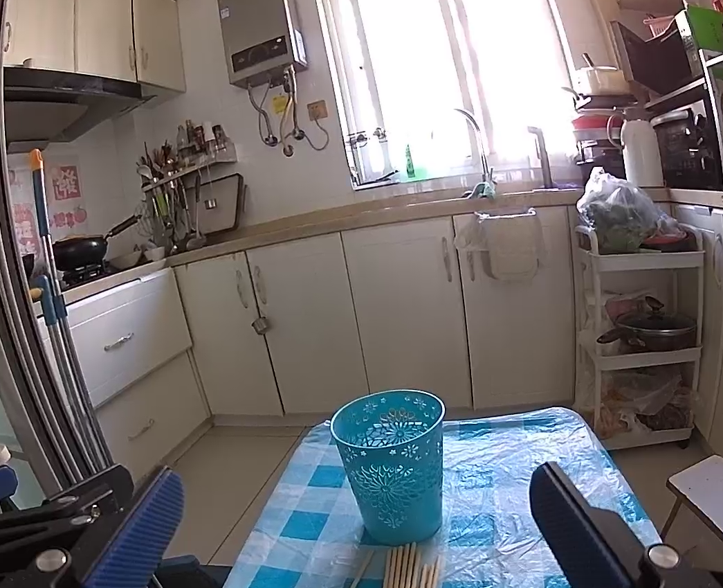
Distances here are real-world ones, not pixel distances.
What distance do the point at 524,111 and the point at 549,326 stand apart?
1.001 m

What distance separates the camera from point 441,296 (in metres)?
1.363

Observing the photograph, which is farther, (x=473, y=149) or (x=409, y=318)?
(x=473, y=149)

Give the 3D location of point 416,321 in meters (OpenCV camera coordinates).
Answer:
(0.183, 0.090, 1.404)

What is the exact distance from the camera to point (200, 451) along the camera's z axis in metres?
1.558

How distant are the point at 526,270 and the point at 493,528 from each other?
2.852ft

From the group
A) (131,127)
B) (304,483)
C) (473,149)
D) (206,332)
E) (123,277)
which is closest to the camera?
(304,483)

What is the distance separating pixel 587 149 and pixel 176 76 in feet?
6.521

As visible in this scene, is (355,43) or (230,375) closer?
(230,375)

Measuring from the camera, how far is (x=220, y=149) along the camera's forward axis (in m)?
1.915

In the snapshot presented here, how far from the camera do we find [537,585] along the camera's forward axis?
1.095 ft

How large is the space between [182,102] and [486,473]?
7.219 feet

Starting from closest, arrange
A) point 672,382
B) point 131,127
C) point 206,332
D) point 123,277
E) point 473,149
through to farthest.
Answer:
1. point 672,382
2. point 123,277
3. point 206,332
4. point 473,149
5. point 131,127

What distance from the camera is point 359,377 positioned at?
4.956ft

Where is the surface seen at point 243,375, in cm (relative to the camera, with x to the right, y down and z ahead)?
(-46.9, 31.6, 162.9)

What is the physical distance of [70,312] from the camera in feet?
3.495

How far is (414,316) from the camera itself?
140.3 centimetres

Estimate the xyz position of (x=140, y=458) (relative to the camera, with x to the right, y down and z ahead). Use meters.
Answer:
(-0.796, 0.565, 1.293)

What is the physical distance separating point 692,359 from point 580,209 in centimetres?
54.3

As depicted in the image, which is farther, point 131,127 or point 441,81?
point 131,127

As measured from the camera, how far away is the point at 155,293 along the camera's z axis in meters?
1.460

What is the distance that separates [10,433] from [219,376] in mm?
1223

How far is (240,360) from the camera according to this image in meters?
1.615
